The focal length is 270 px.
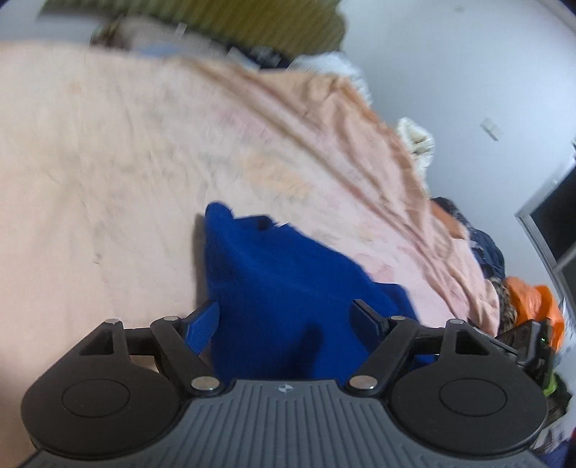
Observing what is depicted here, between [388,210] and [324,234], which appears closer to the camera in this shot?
[324,234]

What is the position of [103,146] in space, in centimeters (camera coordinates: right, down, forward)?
(-17.7, -9.1, 20.7)

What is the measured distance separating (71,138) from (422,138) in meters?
0.889

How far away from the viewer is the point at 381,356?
0.234ft

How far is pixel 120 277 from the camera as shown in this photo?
0.507 feet

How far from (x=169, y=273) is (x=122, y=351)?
0.378ft

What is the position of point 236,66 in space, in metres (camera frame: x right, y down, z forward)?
(-0.111, -0.396, 0.518)

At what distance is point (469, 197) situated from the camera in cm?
156.7

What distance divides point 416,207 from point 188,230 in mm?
528

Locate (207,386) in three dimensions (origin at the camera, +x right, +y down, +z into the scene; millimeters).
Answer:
(-20, 37, 59)

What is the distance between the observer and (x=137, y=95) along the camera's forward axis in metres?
0.292

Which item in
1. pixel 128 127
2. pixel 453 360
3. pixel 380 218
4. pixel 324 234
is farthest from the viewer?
pixel 380 218

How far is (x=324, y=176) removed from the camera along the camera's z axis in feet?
1.440

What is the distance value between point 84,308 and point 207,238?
0.106 m

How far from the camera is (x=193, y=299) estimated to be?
0.180m

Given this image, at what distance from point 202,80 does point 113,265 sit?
0.435 metres

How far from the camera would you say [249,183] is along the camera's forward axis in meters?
0.304

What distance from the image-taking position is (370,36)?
5.243 ft

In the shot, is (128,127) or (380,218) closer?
(128,127)

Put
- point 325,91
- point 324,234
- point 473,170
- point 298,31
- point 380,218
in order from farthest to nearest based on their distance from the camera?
point 473,170
point 298,31
point 325,91
point 380,218
point 324,234

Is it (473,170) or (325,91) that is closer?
(325,91)

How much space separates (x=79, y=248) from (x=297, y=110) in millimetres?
504

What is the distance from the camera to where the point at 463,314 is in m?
0.440
